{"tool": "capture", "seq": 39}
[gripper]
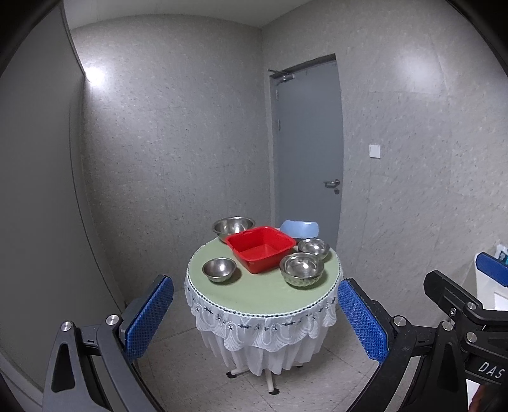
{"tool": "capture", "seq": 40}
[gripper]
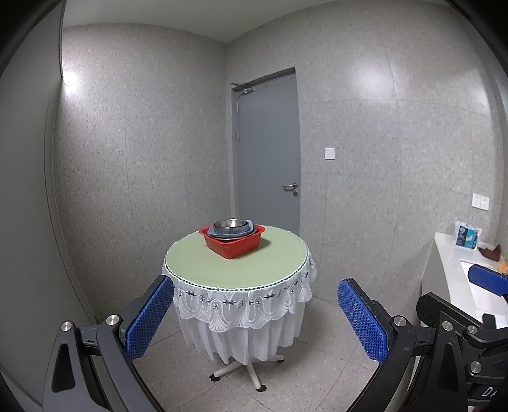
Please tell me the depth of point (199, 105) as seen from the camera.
1.87 m
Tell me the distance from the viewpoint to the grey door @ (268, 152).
1.92 m
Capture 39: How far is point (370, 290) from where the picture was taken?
1.46 m
